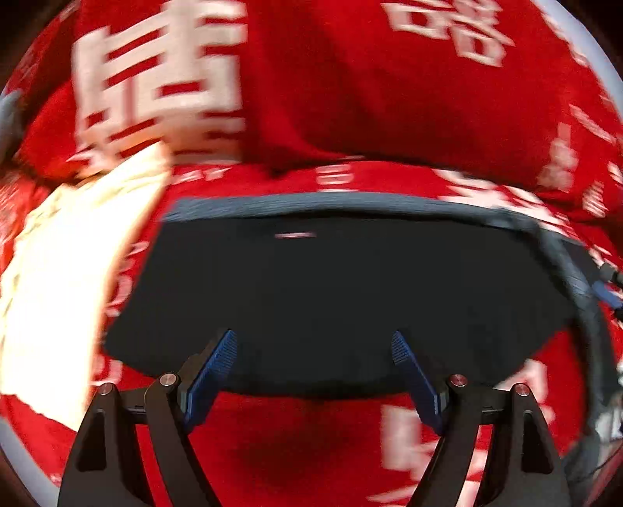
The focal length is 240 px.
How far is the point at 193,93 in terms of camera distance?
24.2 centimetres

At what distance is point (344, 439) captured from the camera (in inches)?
5.27

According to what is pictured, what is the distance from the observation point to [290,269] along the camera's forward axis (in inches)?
7.73

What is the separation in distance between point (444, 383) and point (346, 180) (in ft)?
0.973

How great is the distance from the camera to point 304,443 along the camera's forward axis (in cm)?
13.2

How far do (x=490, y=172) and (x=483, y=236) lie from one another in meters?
0.252

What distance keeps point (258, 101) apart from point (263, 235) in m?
0.217

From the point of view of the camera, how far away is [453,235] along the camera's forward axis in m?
0.216

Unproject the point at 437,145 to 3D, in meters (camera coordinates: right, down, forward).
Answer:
(0.204, -0.198, 0.321)

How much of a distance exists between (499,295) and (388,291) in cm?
11.9

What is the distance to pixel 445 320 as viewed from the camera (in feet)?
0.542

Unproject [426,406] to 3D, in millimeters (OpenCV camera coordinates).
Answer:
(40, 50, 68)

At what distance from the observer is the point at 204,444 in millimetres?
124

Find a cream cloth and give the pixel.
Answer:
[66,281]

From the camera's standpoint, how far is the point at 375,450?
0.129 m

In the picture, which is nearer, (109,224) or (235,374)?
(235,374)

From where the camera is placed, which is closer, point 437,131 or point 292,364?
point 292,364

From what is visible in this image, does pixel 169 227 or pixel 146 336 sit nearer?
pixel 146 336
